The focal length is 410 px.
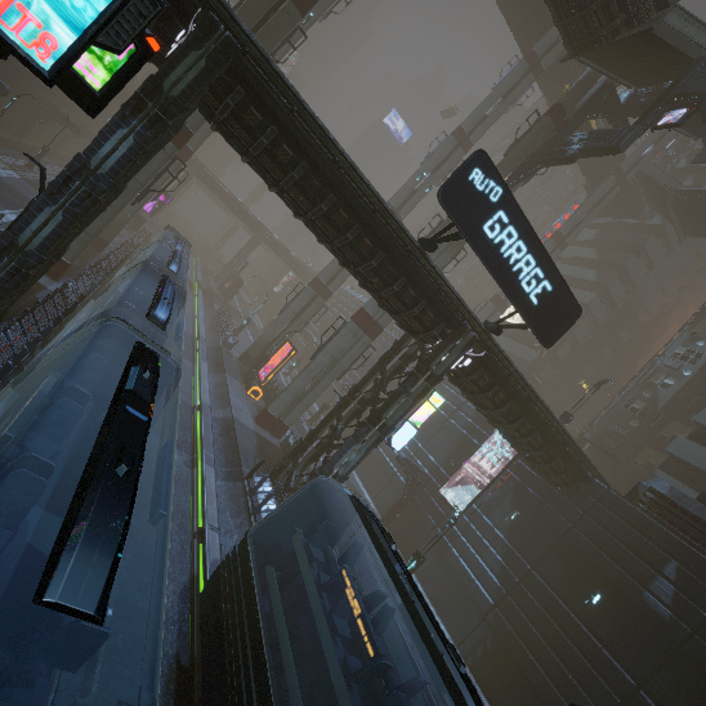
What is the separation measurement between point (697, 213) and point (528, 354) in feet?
64.1

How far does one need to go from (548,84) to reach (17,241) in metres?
49.2

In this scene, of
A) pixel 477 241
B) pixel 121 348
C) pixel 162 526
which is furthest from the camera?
pixel 162 526

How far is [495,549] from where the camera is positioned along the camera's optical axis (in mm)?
24953

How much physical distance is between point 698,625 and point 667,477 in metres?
14.6

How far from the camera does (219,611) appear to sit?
34.4ft

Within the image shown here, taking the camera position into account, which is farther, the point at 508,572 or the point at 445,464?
the point at 445,464

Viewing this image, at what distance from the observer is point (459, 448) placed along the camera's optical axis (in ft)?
102

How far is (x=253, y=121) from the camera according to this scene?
39.1 ft

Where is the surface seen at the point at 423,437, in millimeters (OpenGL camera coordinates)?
(5678, -6843, -34280)

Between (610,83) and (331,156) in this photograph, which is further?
(610,83)

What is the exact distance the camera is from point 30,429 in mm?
6420

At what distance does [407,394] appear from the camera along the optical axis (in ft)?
61.8

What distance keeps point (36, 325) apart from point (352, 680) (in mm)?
15430

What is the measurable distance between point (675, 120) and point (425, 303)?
55.3 ft

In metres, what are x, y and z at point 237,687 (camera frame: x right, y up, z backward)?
(-2.39, -6.85, -8.64)

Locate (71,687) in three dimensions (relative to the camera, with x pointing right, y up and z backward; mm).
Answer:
(-5848, -6908, -8588)

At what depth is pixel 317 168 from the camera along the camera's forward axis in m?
13.0

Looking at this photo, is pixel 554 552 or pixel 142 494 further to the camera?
pixel 554 552

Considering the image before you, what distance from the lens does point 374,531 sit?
10.2 m

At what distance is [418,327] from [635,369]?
161ft

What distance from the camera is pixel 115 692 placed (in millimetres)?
9169

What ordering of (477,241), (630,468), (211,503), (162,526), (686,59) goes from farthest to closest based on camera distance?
(630,468)
(686,59)
(211,503)
(162,526)
(477,241)
